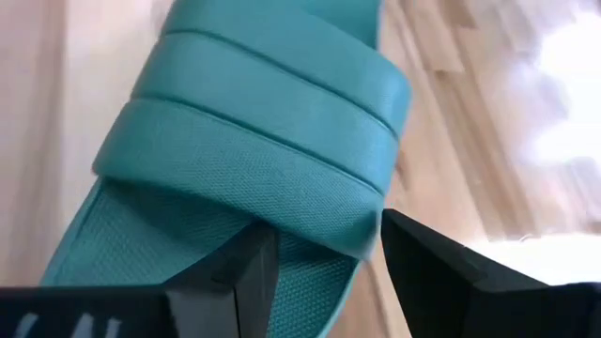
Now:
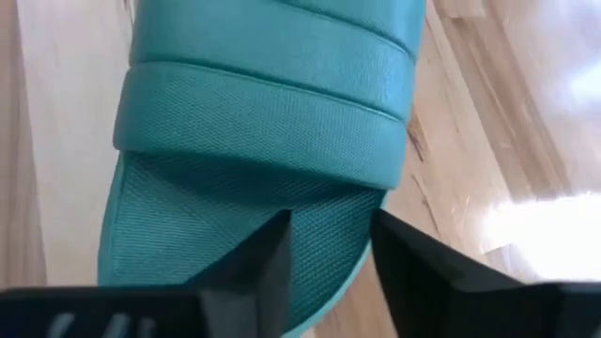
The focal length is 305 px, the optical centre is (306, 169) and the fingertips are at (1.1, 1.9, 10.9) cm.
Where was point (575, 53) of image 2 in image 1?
[537, 115]
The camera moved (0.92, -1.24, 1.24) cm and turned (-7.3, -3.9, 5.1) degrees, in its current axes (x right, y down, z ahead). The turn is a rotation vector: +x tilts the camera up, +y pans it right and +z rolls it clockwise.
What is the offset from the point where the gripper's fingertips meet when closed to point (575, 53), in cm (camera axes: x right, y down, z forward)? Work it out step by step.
In image 1: (537, 115)
Lens distortion: small
Corrected for the turn = (537, 115) rotated by (7.3, 3.9, -5.1) degrees = (573, 46)
Parallax in y = 46 - 53 = -7 px, too small to triangulate
Depth ~ 23.0 cm
Right of the camera ~ 20.5 cm
Down from the camera ~ -8.8 cm
Offset = (right, down, depth) - fingertips = (20.5, -8.8, 23.0) - (1.1, 1.9, 10.9) = (19.4, -10.7, 12.1) cm
If I closed now, would that point be between the fingertips? no
